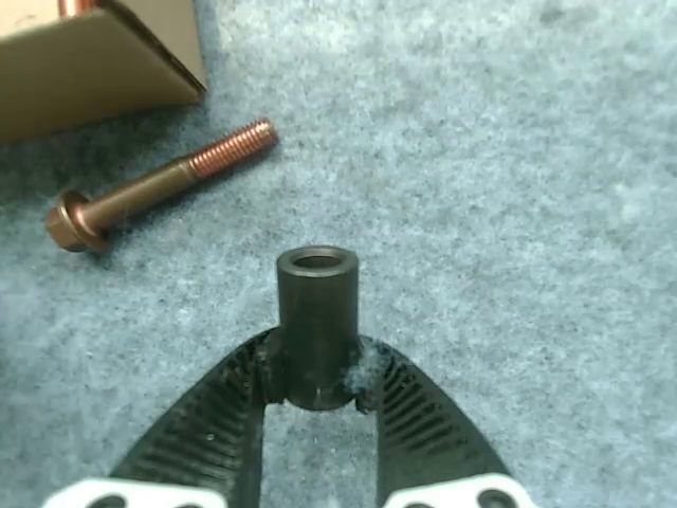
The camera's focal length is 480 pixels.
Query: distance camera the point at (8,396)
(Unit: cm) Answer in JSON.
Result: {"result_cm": 16.0}
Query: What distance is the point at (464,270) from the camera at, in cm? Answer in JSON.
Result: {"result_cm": 14.4}
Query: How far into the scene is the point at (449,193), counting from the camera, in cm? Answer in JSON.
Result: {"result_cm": 14.5}
